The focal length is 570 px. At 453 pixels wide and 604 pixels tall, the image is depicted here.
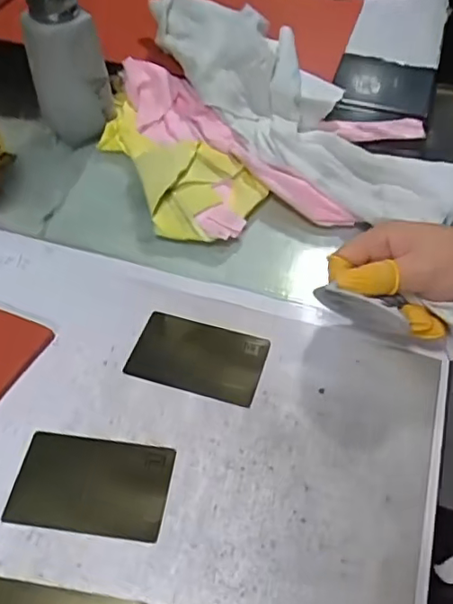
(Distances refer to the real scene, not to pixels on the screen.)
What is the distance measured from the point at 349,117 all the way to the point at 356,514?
370 millimetres

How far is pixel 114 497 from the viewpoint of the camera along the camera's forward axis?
31.4 cm

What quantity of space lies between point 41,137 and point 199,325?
284 mm

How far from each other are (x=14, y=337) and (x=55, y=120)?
0.782 ft

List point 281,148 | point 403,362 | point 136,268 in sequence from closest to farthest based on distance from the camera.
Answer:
1. point 403,362
2. point 136,268
3. point 281,148

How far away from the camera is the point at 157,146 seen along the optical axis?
1.630 feet

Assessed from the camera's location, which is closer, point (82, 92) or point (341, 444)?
point (341, 444)

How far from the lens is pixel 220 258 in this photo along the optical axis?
0.436 metres

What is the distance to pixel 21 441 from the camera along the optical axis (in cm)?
33.6

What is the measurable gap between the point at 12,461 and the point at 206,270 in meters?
0.186

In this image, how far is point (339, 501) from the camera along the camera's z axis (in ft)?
1.018

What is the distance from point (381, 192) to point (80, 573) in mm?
353

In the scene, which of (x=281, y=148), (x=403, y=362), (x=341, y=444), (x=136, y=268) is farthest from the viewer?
(x=281, y=148)

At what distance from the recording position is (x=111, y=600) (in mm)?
281

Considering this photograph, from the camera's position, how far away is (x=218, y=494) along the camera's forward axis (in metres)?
0.314

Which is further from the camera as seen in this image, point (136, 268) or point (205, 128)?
point (205, 128)

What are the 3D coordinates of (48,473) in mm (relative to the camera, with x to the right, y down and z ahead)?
(-100, 96, 324)

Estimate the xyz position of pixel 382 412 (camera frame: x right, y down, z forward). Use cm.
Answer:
(9.5, 6.7, 34.4)

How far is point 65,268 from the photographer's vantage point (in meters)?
0.426

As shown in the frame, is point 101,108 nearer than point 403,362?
No

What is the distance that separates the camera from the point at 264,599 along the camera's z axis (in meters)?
0.281

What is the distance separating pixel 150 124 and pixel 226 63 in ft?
0.290

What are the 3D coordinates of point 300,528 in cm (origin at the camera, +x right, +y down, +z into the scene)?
(4.0, 12.1, 30.3)
